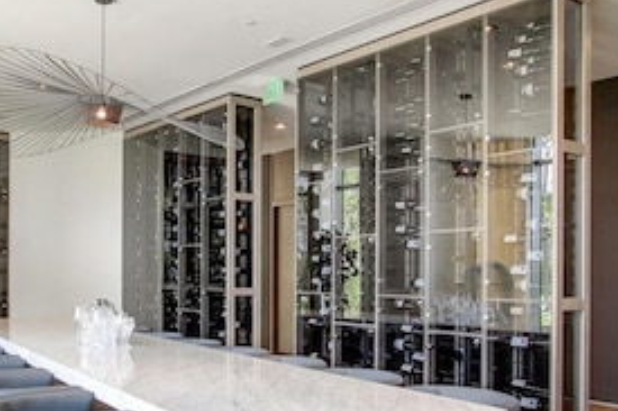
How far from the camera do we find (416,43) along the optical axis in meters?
6.46

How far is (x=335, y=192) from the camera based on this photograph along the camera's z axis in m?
7.20

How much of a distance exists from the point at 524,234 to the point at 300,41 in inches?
111

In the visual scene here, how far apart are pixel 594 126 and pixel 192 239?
5.03m

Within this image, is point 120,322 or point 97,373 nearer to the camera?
point 97,373

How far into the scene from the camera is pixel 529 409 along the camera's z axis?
5267 millimetres

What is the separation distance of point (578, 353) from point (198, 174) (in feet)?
18.2

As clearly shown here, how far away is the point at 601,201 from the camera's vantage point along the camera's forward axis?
7.92 metres

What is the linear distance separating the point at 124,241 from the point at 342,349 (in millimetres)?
5017

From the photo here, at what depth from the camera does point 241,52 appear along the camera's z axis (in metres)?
7.17

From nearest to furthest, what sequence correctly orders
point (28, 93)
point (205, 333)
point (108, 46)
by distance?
point (28, 93) < point (108, 46) < point (205, 333)

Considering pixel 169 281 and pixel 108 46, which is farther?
pixel 169 281

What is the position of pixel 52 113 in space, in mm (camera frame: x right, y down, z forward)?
(-1914, -678, 5098)

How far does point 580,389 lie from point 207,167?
17.9ft

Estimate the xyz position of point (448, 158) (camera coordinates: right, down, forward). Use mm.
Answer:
(1175, -389, 6155)

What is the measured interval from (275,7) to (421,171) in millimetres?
1908

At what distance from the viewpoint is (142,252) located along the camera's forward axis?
10168mm

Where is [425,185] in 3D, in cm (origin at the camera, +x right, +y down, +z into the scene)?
(101, -16, 630)

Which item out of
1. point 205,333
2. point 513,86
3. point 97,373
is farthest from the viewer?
point 205,333

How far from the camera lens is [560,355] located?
5.14 m

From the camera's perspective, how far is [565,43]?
5367mm

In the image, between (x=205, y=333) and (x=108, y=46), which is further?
(x=205, y=333)

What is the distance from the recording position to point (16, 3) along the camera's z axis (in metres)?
5.60
